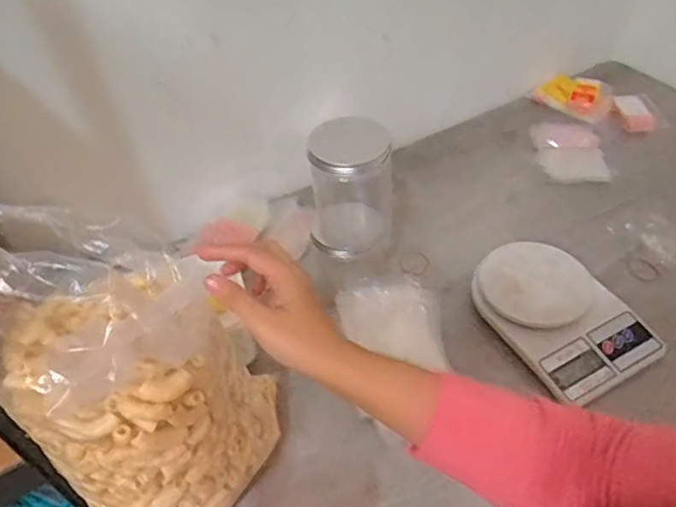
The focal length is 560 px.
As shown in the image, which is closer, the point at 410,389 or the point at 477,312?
the point at 410,389

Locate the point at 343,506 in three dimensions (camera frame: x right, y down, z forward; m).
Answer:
(0.006, 0.259, 0.580)

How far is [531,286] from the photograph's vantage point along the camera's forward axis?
717mm

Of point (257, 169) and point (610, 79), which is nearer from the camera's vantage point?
point (257, 169)

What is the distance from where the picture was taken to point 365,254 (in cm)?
70.9

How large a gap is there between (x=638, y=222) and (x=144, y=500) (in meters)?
0.734

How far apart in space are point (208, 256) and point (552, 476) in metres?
0.275

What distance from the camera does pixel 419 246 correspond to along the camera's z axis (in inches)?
31.29

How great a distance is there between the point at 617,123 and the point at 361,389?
0.863 m

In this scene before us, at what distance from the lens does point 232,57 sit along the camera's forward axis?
74.6 cm

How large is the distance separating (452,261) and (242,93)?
1.239ft

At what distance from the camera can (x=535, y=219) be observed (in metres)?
0.830

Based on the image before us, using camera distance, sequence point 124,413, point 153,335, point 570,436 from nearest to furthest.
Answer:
point 570,436
point 124,413
point 153,335

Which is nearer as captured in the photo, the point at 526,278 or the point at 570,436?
the point at 570,436

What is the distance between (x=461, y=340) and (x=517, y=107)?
493 millimetres

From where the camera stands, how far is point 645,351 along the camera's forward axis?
0.678 metres

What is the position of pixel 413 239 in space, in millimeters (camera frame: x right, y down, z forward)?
(106, -20, 796)

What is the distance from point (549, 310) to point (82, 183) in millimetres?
609

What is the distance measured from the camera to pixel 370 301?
27.85 inches

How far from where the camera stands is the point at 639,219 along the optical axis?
0.819m

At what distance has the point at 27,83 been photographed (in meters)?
0.623

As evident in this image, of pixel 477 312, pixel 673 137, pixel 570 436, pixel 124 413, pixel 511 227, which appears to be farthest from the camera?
pixel 673 137

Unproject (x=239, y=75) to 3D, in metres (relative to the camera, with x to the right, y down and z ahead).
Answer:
(-0.134, -0.244, 0.764)
